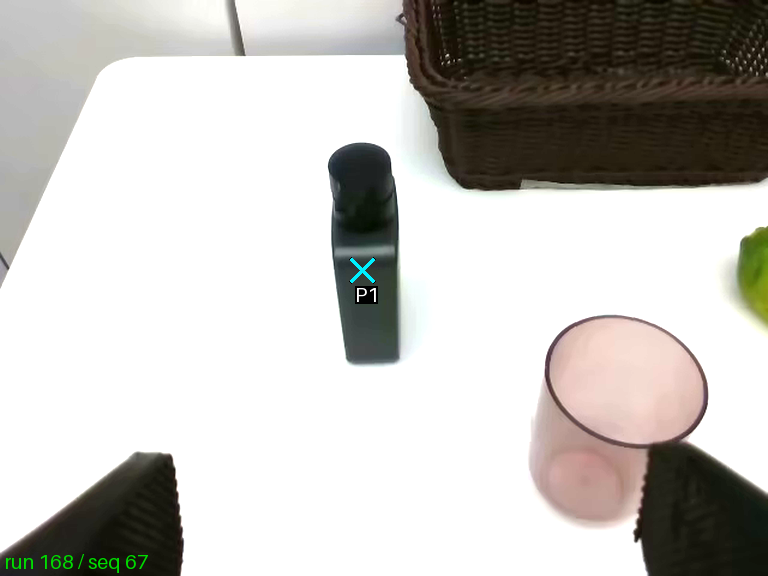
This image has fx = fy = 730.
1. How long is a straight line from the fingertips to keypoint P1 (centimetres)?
around 23.9 cm
